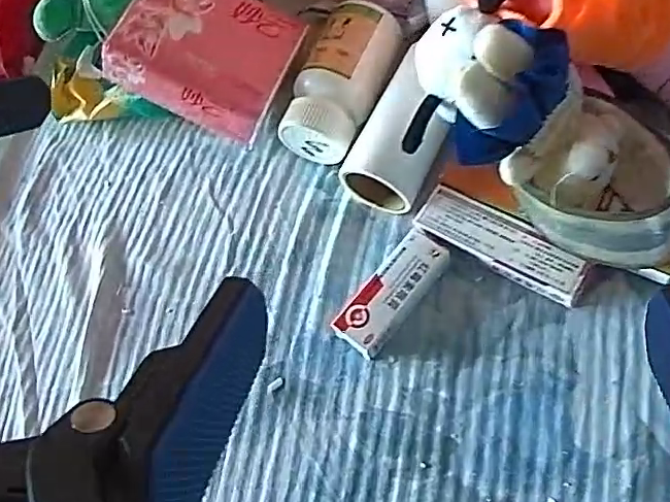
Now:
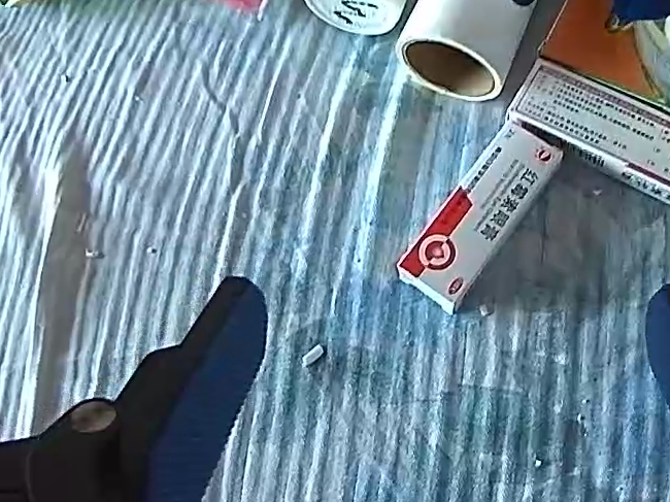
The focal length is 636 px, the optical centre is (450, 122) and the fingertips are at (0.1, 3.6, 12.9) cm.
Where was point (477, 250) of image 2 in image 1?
[384, 316]
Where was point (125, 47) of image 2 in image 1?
[153, 164]
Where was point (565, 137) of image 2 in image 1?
[451, 240]
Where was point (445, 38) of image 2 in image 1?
[367, 172]
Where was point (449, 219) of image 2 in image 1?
[367, 294]
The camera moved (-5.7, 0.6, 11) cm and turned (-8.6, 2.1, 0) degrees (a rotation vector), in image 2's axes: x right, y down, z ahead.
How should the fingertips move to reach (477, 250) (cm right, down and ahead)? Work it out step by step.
Match in image 1: (384, 316)
Lens distortion: small
Without the rotation = (384, 316) rotated by (8.6, -2.1, 0) degrees = (363, 216)
Shift in x = 363 - 477 = -114 px
Pixels from centre = 363 - 450 = -87 px
Depth = (focal length * move right - pixels from centre * move ahead) / shift = (636 * (-5.7) - (-87) * 11) / (-114) = (-3625.2 - (-957)) / (-114) = -2668.2 / (-114) = 23.4 cm
Right of the camera = (x - centre x) * depth / focal length = (477 - 450) * 23.4 / 636 = 1.0 cm
Down from the camera = (y - centre y) * depth / focal length = (250 - 122) * 23.4 / 636 = 4.7 cm
Offset = (right, down, depth) - fingertips = (1.0, 4.7, 23.4) - (0.1, 3.6, 12.9) = (0.9, 1.1, 10.5) cm
If I closed now, would that point be between the fingertips? no
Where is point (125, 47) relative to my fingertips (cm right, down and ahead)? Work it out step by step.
Match in image 1: (153, 164)
Lens distortion: too large to triangulate
Depth by eye ~ 30.9 cm
Right of the camera ~ -17.5 cm
Down from the camera ~ -4.0 cm
Offset = (right, down, depth) - fingertips = (-17.5, -4.0, 30.9) - (0.1, 3.6, 12.9) = (-17.6, -7.6, 18.0) cm
If I closed now, would that point be between the fingertips? no
